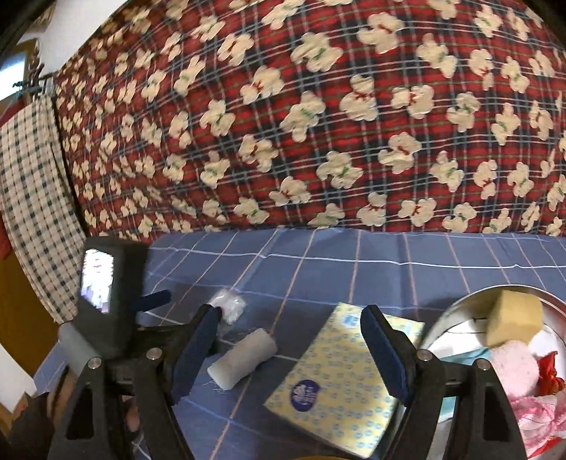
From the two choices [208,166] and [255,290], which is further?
[208,166]

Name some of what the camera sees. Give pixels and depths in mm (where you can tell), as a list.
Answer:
- yellow sponge block (513,318)
- red plaid blanket (322,122): 333 mm
- round shiny metal basin (556,303)
- red satin pouch (550,377)
- fluffy pink ball (513,369)
- white gauze roll (243,358): 203 mm

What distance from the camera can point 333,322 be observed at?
195 mm

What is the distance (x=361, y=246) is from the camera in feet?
1.241

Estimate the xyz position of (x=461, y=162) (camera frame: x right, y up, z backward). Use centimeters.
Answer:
(31.4, 12.7, -29.7)

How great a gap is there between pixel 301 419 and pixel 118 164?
70.0 cm

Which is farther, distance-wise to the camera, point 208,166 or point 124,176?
point 124,176

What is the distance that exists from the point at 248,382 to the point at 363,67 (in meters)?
0.444

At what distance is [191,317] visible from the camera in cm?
30.3

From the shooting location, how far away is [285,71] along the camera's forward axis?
29.9cm

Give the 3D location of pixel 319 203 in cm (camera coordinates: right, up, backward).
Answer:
(6.9, 4.9, -42.2)

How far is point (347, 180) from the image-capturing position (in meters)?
0.380

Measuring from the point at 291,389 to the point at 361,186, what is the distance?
1.106ft

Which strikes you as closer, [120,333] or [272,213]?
[120,333]

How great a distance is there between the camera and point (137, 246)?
0.448 feet

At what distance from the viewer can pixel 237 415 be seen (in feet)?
0.544

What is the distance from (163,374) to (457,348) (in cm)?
26.2

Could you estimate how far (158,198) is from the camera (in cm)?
55.0
